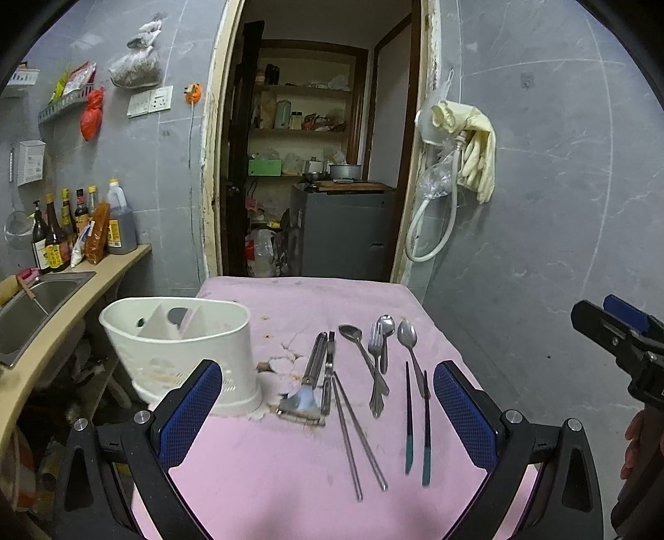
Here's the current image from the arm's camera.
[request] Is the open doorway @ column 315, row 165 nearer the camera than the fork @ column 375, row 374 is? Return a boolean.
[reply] false
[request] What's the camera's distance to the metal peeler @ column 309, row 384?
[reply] Depth: 32.6 cm.
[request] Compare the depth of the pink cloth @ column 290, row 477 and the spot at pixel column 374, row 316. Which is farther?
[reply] Farther: the spot at pixel column 374, row 316
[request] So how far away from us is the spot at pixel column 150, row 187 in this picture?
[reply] I'd estimate 63.7 cm.
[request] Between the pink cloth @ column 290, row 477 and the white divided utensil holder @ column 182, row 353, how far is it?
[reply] Close to 16.4 cm.
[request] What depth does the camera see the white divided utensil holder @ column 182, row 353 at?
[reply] Looks like 20.8 cm.
